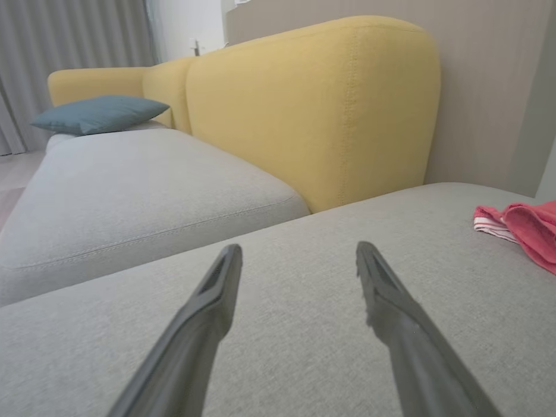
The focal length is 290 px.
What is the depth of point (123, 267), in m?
0.447
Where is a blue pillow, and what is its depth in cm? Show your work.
Location: (108, 113)
Edges: (32, 122), (169, 107)
Span in pixels = √((169 - 32)² + (122 - 107)²) = 138 px
Physical span ≈ 66.0 cm
Distance from the camera = focal length · physical span / span in pixels = 290 · 66.0 / 138 = 138.7 cm
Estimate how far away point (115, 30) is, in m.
2.767
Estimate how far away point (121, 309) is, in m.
0.252
